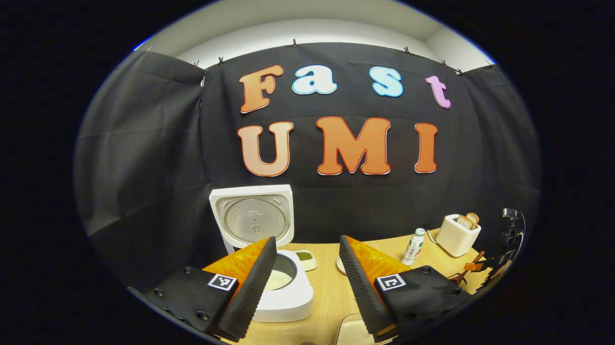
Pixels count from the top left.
> I want to know how far the surface at <212, 120> is from the camera. Report lengths in inches. Just the number.
32.5
> I want to know how far the surface at <268, 231> is from the camera. Report lengths in inches. Just the number.
18.1
> I want to know how far the surface at <231, 118> is from the camera. Report lengths in inches. Just the number.
32.2
